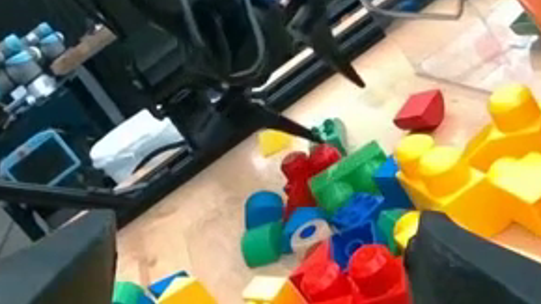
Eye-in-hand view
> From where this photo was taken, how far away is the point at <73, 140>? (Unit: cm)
I'd say 286.7 centimeters.
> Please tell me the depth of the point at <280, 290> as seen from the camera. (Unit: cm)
About 39.0 centimeters.
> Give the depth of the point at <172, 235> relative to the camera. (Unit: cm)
About 64.8 centimeters from the camera.
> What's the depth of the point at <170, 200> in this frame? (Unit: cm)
Its depth is about 74.7 centimeters.
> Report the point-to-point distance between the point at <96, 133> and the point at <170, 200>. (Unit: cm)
Roughly 231.0 centimeters in a straight line.
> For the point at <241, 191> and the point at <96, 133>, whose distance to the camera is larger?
Farther: the point at <96, 133>
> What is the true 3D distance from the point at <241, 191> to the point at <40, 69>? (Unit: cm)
Estimated: 261.3 centimeters.
